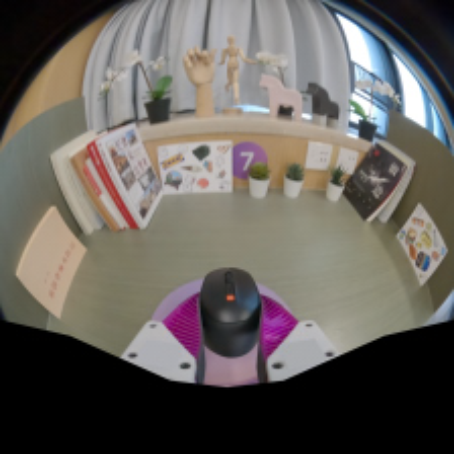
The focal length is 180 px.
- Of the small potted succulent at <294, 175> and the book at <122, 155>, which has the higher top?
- the book
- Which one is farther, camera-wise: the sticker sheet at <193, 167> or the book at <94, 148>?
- the sticker sheet
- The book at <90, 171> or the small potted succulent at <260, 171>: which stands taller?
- the book
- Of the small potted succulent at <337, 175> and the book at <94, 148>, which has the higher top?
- the book
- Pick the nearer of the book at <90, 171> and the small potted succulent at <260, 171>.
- the book
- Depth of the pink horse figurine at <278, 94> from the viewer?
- 42 cm
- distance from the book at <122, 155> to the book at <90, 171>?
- 9 cm
